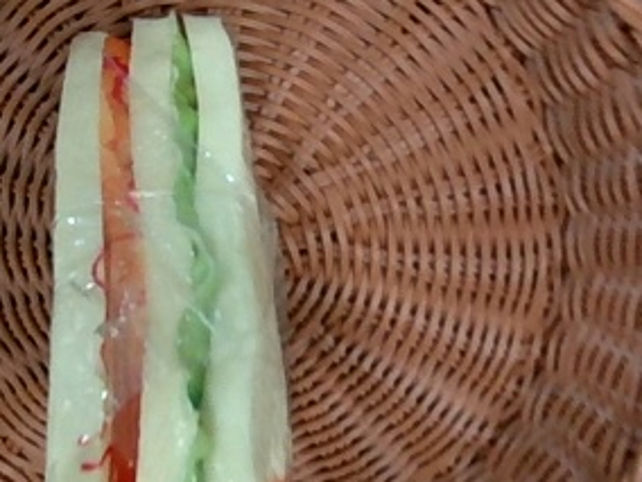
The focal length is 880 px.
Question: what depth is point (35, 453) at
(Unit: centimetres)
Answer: 30.4 centimeters

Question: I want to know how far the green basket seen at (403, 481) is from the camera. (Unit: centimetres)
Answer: I'd need a view that shows the green basket, and this one doesn't.

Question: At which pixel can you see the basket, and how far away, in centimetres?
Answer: (543, 55), 25.9 centimeters

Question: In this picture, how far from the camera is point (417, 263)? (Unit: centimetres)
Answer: 27.6 centimeters

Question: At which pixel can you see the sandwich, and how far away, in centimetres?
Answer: (161, 293), 20.2 centimeters

